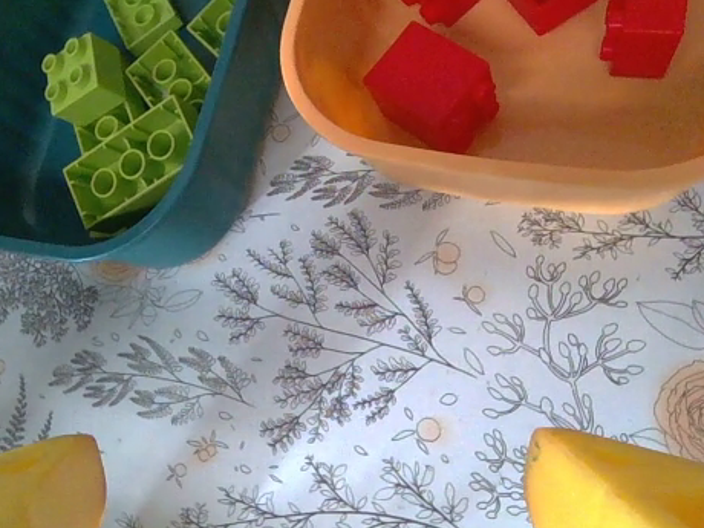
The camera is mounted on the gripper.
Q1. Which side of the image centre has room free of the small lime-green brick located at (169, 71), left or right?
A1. right

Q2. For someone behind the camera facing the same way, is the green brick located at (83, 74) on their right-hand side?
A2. no

